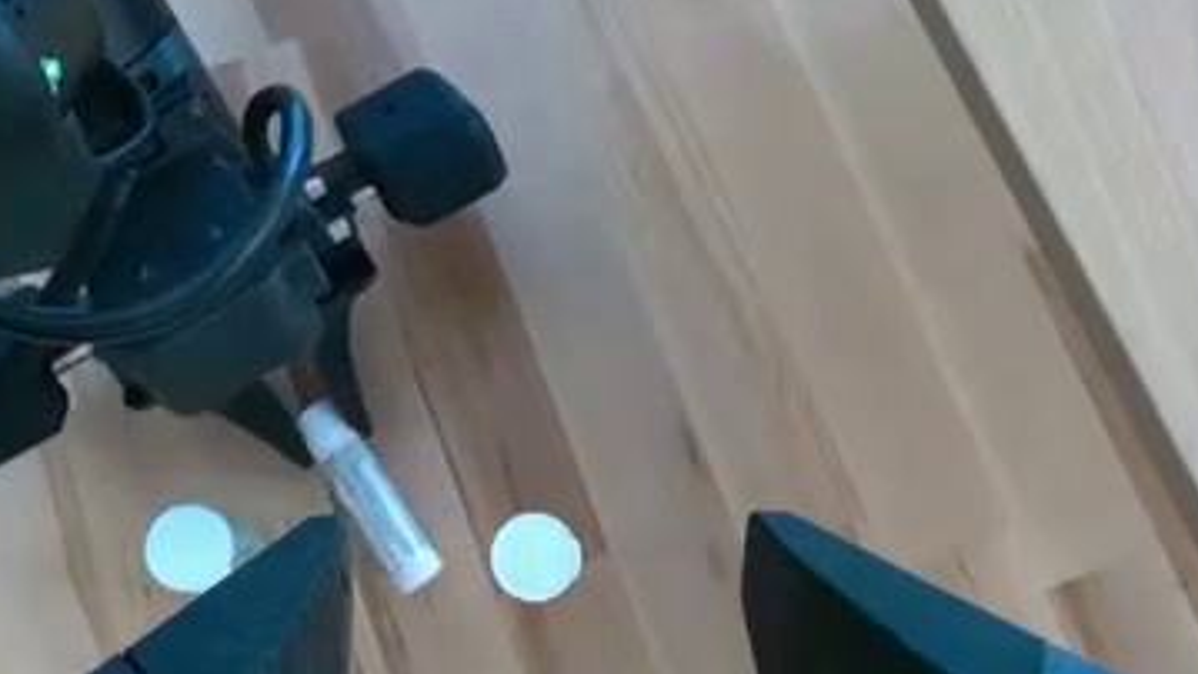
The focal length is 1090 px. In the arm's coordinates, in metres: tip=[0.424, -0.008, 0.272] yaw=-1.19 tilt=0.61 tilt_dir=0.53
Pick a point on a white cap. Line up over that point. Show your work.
White cap: pixel (532, 542)
Where the gripper would land: (575, 616)
Error right in the image ~ -0.012 m
Error up in the image ~ 0.020 m
Image right, in the arm's axes = (cos(yaw), sin(yaw)) = (cos(-1.19), sin(-1.19)) = (0.372, -0.928)
Image up, in the arm's axes = (-sin(yaw), cos(yaw)) = (0.928, 0.372)
Move = error right * image right + error up * image up = -0.012 * (0.372, -0.928) + 0.020 * (0.928, 0.372) = (0.014, 0.019) m
New position = tip + move = (0.424, -0.008) + (0.014, 0.019) = (0.438, 0.011) m
Length of the move = sqrt(0.014**2 + 0.019**2) = 0.024 m
Lined up before moving (within 0.02 m)? 0.024 >= 0.02, so no
